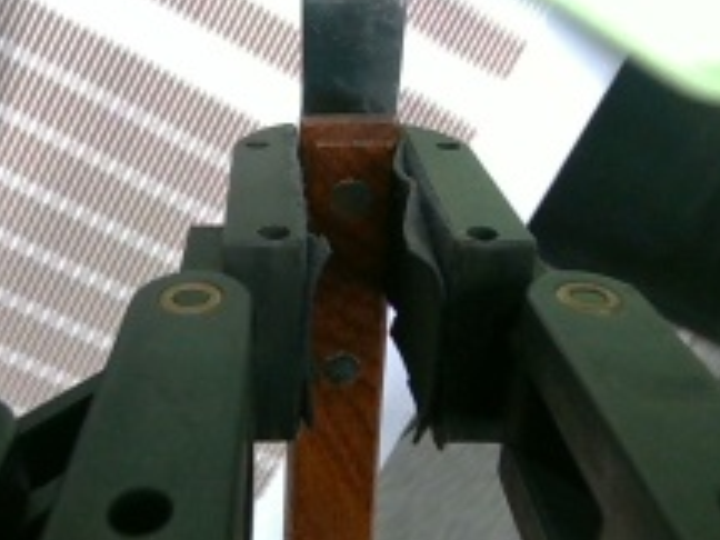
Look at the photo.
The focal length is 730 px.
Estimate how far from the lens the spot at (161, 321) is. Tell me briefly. Approximately 2.8 in.
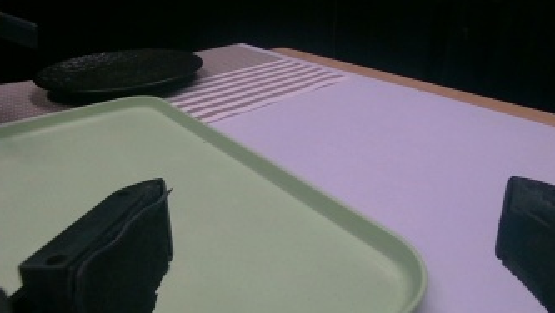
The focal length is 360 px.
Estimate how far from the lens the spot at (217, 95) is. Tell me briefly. Approximately 18.1 in.
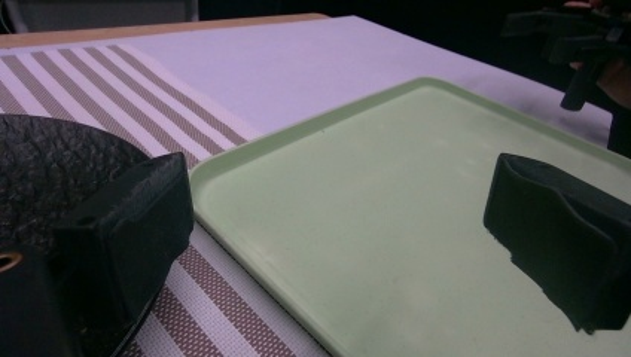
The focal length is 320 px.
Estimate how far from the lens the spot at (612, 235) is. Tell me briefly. Approximately 2.4 in.
